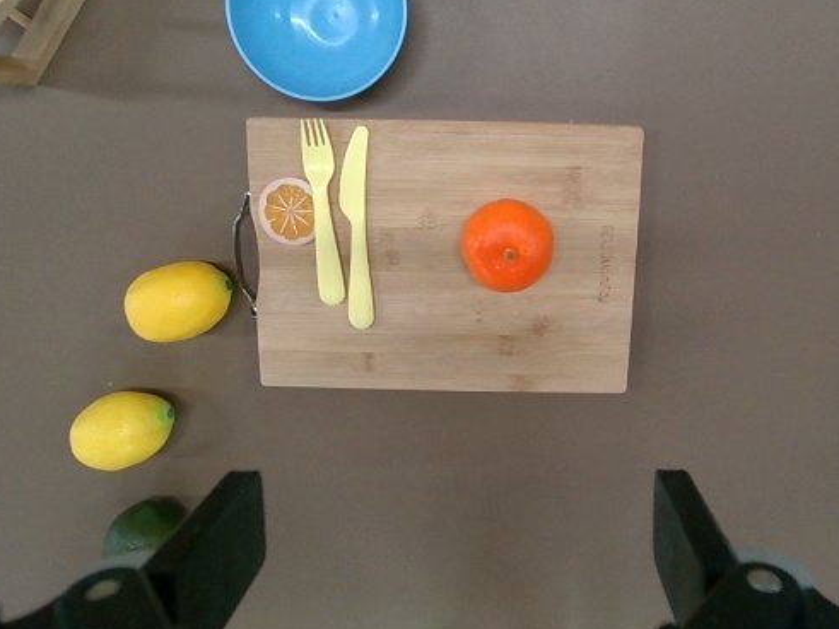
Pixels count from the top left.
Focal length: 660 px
According to the wrist camera, the orange at pixel (506, 245) sits relative to the claw's center line at 23 millimetres up.
The forward distance from the fingertips along the tool axis to the orange at pixel (506, 245) is 350 millimetres.
Measured at the fingertips, my distance to the cutting board at pixel (446, 334) is 424 millimetres.
Horizontally, the orange at pixel (506, 245) is offset from the gripper to the right.
